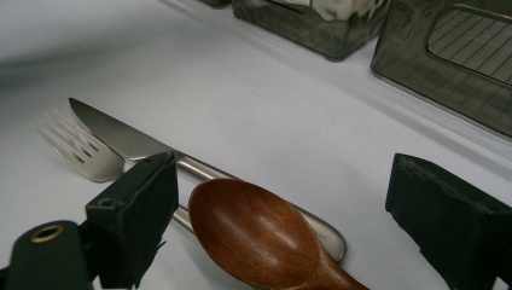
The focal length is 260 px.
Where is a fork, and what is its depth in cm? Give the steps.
Position in the image: (91, 157)
Opposite edges: (67, 161), (90, 133)
Span in the image = √((90 − 67)² + (161 − 133)²) = 36 px
True span ≈ 2.5 cm
Distance = focal length × true span / span in the image = 260 × 2.5 / 36 = 18.1 cm
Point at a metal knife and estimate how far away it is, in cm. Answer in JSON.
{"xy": [132, 143], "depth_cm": 17.8}
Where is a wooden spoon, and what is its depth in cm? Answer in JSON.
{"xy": [256, 237], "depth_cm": 11.8}
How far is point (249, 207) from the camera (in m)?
0.125
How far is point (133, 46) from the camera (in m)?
0.276
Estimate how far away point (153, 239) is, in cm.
7.2
